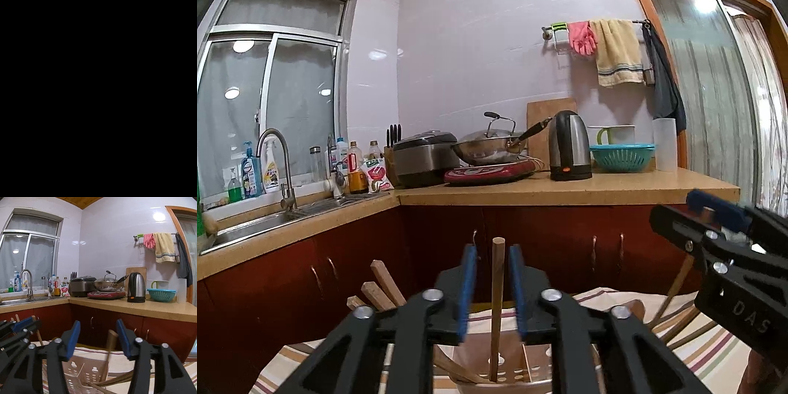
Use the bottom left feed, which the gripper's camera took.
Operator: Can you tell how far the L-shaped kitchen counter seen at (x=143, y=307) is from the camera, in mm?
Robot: 493 mm
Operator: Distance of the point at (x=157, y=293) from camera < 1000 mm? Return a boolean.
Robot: true
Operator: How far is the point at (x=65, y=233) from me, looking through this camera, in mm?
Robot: 1382 mm
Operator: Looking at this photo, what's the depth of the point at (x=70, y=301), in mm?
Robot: 896 mm
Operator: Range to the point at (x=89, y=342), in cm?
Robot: 77.6 cm
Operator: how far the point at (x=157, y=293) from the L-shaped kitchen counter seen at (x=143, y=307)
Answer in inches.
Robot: 11.3 in
